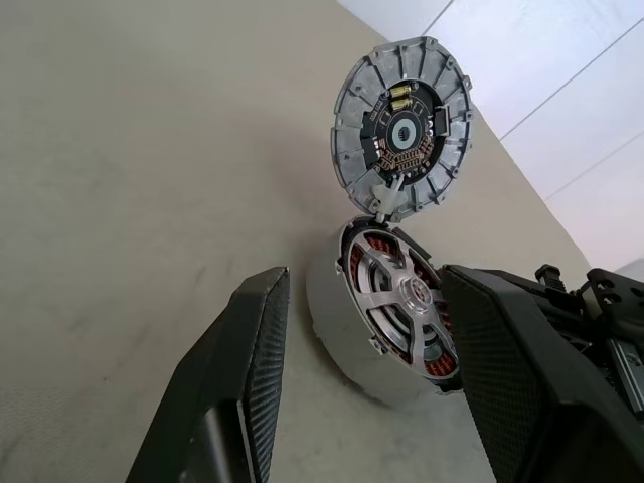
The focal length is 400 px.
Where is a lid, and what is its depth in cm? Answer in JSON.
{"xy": [400, 133], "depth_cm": 20.4}
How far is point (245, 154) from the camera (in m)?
0.224
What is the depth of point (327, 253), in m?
0.177
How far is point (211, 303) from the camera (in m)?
0.152
